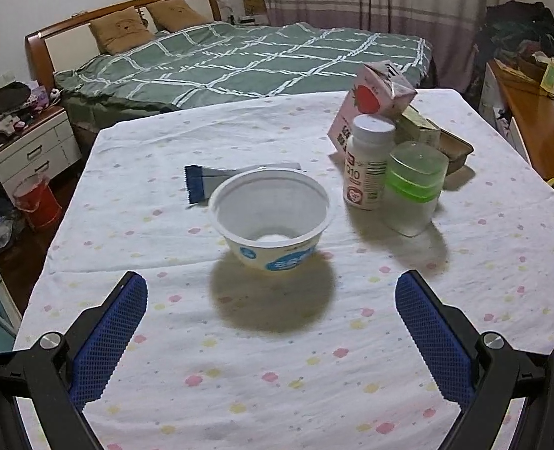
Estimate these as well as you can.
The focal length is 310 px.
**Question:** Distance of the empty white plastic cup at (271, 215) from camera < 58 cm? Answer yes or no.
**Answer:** yes

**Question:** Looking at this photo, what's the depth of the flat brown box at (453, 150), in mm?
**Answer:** 328 mm

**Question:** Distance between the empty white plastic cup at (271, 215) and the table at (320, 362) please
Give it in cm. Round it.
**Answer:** 14 cm

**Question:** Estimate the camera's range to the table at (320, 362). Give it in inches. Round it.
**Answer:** 8 in

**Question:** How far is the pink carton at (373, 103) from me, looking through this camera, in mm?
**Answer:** 265 mm

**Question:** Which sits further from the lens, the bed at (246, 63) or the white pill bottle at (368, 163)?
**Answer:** the bed

